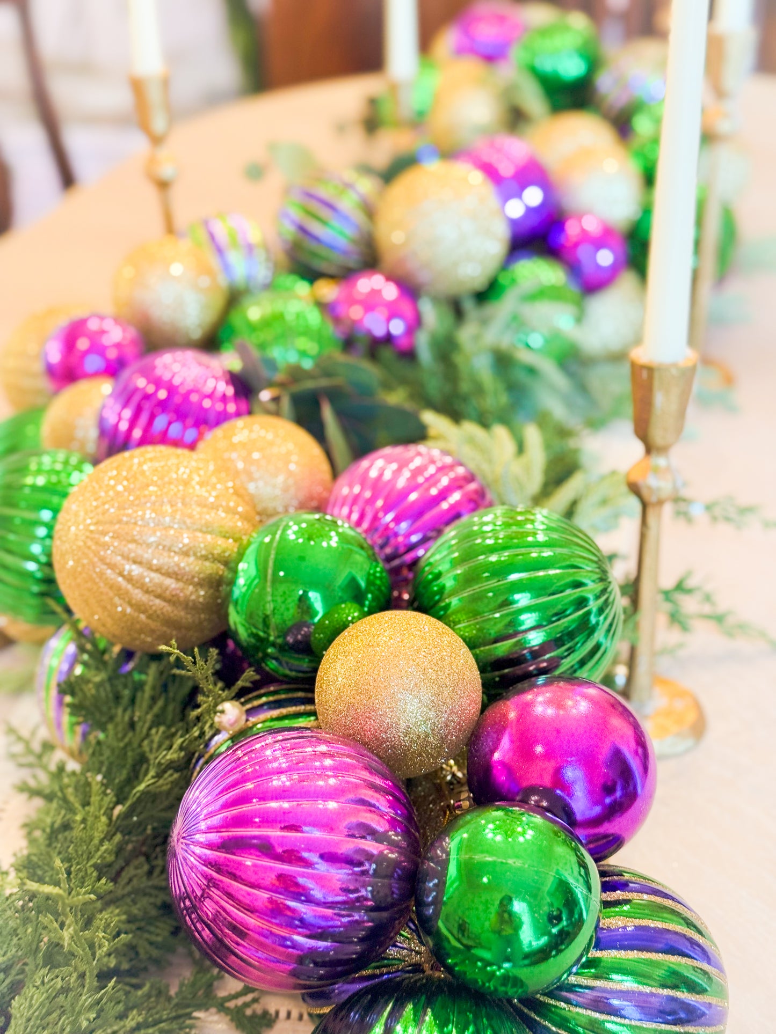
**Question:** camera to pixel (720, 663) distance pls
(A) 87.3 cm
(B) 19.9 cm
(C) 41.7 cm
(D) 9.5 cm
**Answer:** A

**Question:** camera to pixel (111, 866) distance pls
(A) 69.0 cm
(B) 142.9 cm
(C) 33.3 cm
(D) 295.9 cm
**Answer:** A

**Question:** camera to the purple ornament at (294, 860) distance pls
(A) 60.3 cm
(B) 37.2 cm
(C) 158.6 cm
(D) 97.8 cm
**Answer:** A

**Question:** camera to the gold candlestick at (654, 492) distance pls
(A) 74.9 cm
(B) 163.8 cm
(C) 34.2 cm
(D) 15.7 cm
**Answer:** A

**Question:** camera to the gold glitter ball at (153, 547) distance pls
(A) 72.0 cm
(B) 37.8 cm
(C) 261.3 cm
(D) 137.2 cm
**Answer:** A

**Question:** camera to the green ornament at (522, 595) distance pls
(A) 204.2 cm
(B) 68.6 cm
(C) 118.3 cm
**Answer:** B

